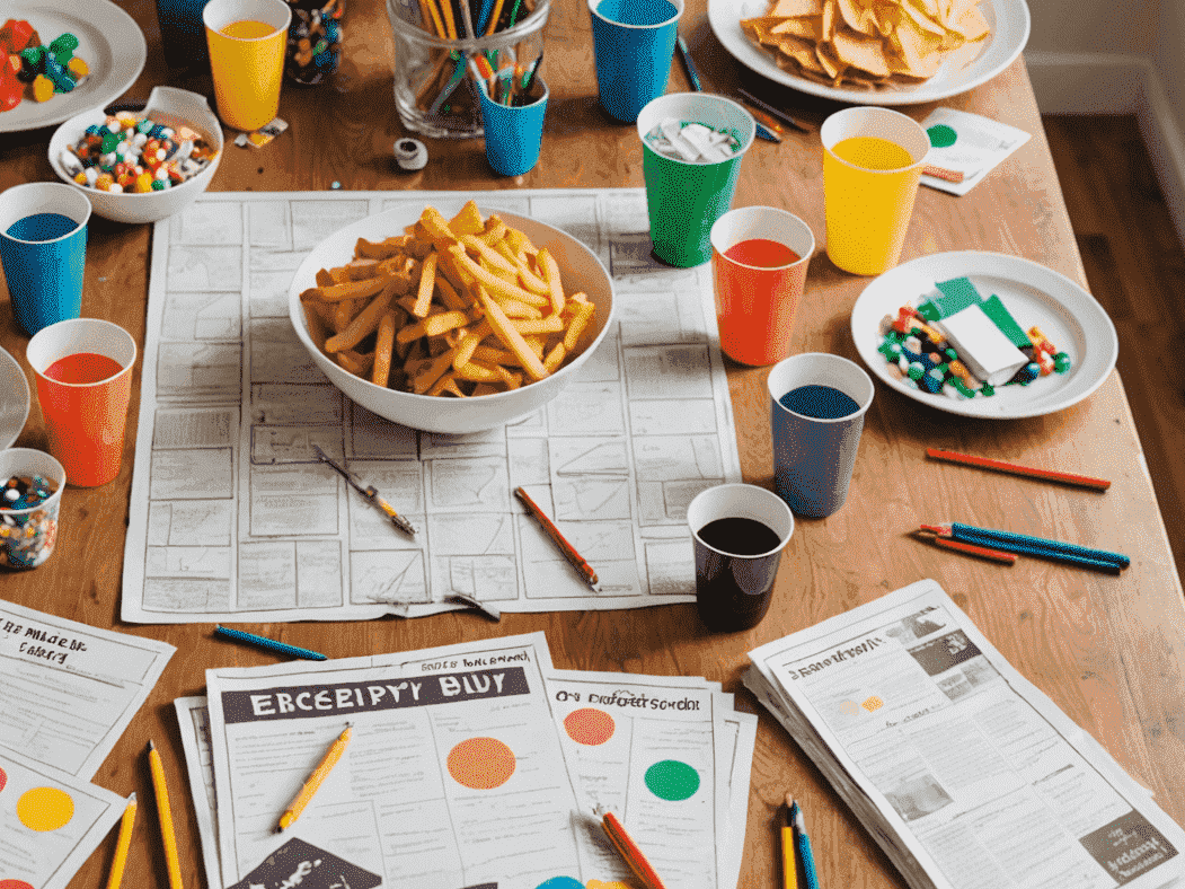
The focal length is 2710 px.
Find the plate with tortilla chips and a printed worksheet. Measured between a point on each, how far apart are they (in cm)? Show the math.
Plate with tortilla chips: at (869, 15), depth ≈ 237.9 cm
Printed worksheet: at (456, 492), depth ≈ 197.9 cm
Offset across the image ≈ 52.5 cm
Depth offset = 237.9 - 197.9 = 40.0 cm
Distance = √(offset across the image² + depth offset²) = √(52.5² + 40.0²) = 66.0 cm
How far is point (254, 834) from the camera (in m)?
1.75
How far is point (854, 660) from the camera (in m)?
1.85
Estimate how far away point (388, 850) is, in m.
1.75
